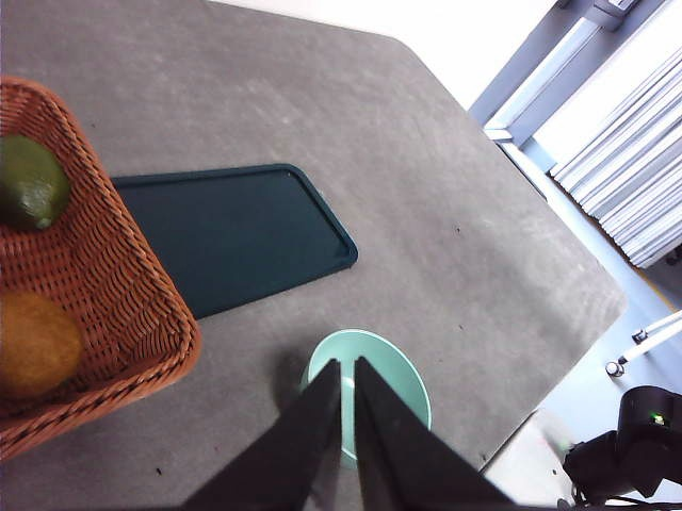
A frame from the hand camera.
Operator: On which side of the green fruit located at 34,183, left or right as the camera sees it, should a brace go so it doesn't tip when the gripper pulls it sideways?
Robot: Right.
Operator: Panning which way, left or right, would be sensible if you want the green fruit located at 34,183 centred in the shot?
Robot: Left.
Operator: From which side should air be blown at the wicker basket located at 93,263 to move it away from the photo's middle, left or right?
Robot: Right.
